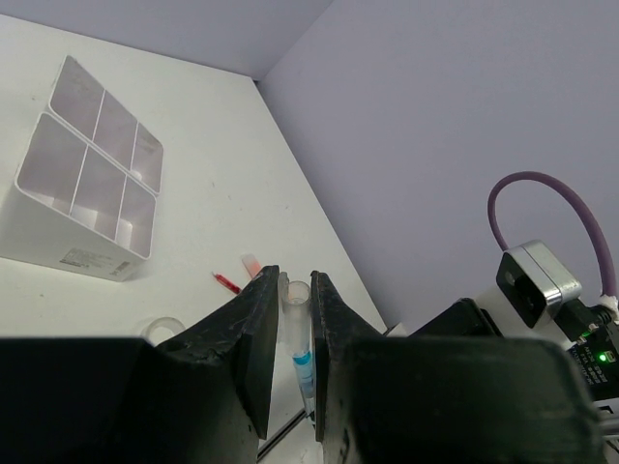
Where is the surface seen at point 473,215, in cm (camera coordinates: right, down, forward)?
(32.5, -4.0, 75.0)

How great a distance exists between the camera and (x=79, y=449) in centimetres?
2.9

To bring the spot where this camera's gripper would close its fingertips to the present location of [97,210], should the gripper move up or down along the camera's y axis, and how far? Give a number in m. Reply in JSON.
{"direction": "up", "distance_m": 0.044}

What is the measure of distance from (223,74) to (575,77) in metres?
0.686

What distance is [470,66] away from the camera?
0.708 metres

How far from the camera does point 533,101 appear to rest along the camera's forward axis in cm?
66.2

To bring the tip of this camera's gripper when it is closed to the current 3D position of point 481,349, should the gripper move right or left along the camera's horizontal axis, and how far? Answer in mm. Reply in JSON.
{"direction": "right", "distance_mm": 21}

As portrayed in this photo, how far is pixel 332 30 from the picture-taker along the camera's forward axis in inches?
33.43

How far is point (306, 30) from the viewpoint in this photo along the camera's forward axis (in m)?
0.878

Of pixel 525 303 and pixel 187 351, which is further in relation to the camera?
pixel 525 303

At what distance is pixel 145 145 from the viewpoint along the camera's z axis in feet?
1.607

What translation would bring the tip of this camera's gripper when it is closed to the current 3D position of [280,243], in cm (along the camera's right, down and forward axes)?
(-5.0, -0.2, 57.6)

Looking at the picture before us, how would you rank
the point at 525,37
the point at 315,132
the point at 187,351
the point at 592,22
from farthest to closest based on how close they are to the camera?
the point at 315,132, the point at 525,37, the point at 592,22, the point at 187,351

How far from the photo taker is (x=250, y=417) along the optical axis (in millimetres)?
80

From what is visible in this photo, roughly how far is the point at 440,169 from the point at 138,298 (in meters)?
0.603

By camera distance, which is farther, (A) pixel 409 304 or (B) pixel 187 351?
(A) pixel 409 304

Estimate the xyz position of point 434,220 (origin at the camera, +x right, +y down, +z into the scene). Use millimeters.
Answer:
(262, -30, 795)

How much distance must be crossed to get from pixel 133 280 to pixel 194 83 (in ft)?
1.515

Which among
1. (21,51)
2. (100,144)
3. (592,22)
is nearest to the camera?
(100,144)

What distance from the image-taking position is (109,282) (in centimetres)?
46.1

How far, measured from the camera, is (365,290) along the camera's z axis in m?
0.860

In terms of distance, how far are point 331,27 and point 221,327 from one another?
0.908m

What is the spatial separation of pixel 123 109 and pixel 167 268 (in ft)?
0.697

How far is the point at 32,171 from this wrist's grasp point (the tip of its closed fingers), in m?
0.306

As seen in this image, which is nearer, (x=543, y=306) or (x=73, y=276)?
(x=543, y=306)

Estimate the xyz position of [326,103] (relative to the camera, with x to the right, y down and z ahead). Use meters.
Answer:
(0.040, -0.308, 0.888)

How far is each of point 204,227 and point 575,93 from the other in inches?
25.67
